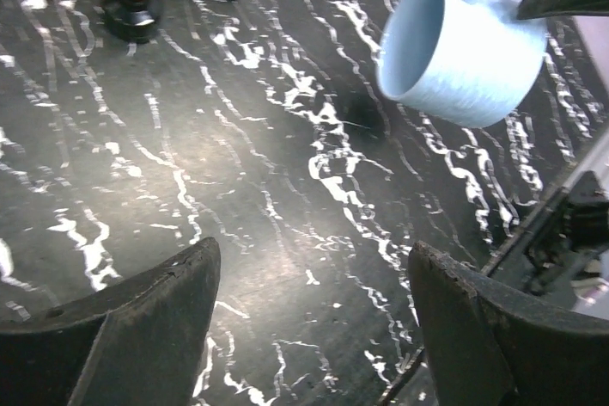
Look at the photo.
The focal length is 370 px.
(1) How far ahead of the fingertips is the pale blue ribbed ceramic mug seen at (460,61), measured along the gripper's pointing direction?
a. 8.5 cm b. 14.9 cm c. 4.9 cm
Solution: b.
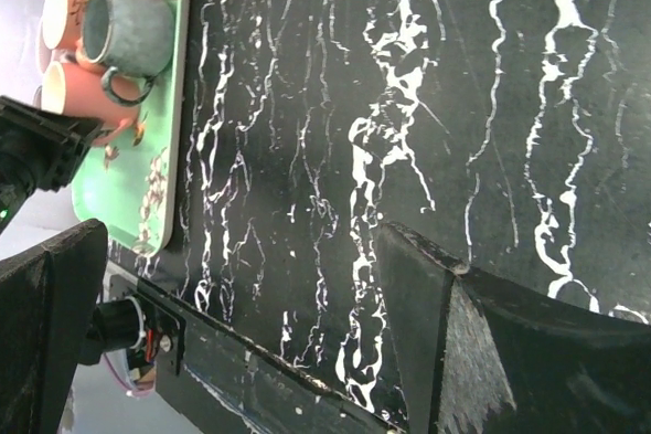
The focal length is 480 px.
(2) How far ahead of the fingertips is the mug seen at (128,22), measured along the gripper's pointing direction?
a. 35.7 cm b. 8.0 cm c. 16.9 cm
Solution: a.
